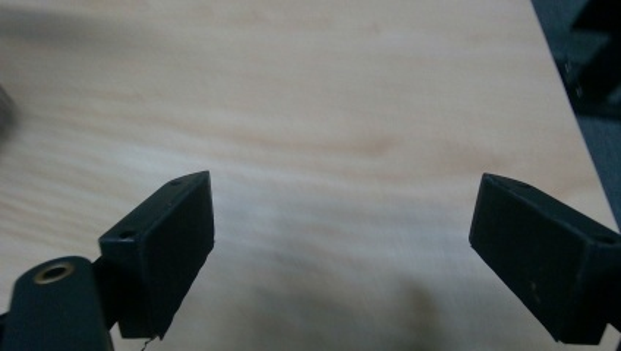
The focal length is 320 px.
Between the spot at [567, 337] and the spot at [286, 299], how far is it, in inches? roughly 3.1 in
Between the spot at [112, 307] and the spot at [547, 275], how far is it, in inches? roughly 3.6 in
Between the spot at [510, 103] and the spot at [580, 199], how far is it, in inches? roughly 2.4 in
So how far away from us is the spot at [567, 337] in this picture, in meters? roughly 0.065 m
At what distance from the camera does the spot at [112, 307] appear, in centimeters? roughly 6.2 cm
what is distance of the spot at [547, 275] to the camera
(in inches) roughly 2.7 in
